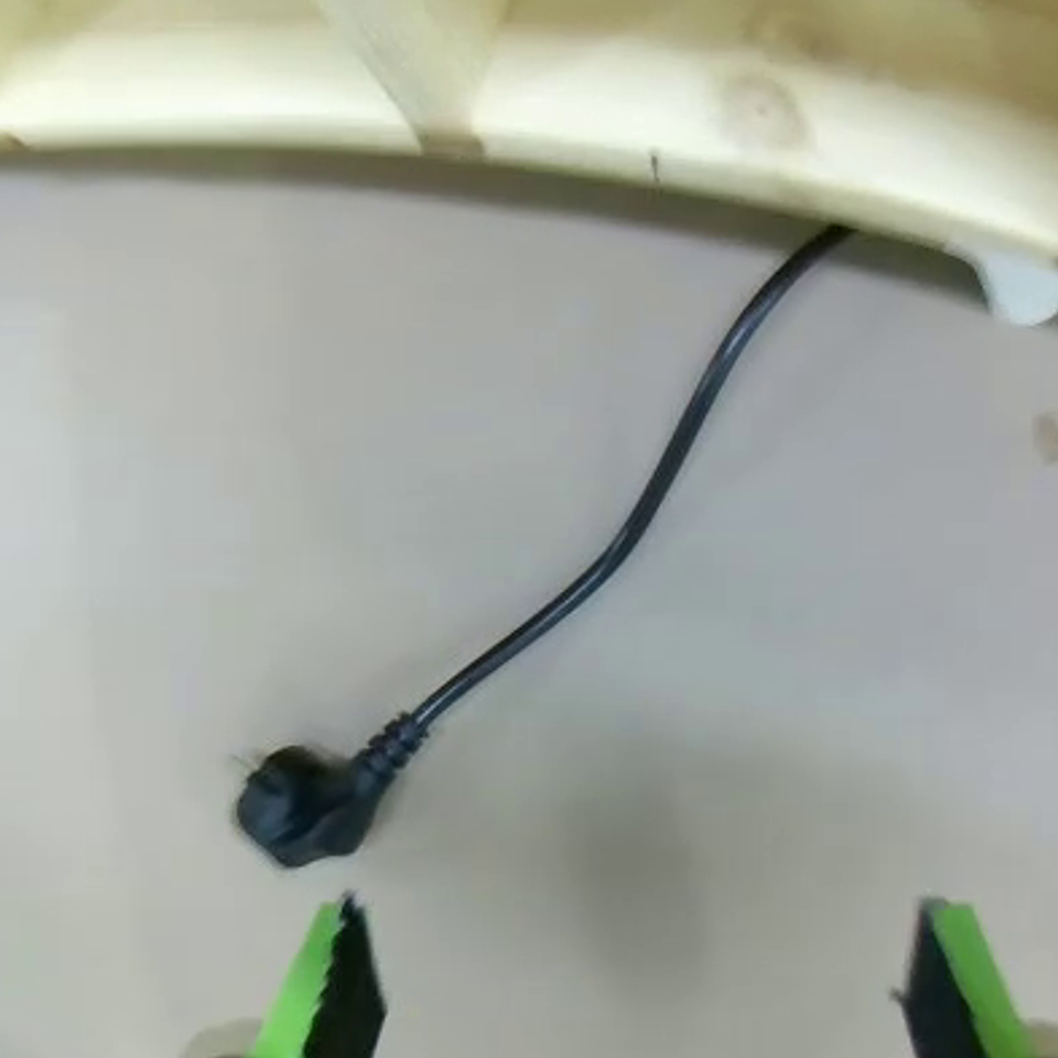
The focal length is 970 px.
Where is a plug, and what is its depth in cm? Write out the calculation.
Location: (310, 803)
Edge pixels: (326, 756), (351, 852)
Span in the image = sqrt((351 - 326)**2 + (852 - 756)**2) = 99 px
True span ~ 3.3 cm
Distance from the camera = focal length * true span / span in the image = 970 * 3.3 / 99 = 32.3 cm
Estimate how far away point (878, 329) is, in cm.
29.7
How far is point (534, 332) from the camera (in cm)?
31.4
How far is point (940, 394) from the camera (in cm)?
29.4
